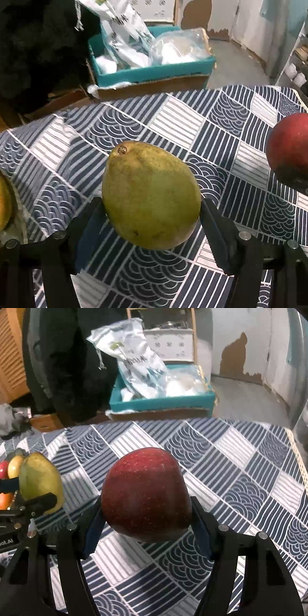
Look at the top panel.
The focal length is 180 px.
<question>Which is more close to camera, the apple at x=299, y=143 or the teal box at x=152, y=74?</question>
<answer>apple</answer>
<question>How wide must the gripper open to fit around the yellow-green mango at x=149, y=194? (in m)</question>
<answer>0.061</answer>
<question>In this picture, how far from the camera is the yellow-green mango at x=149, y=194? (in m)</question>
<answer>0.089</answer>
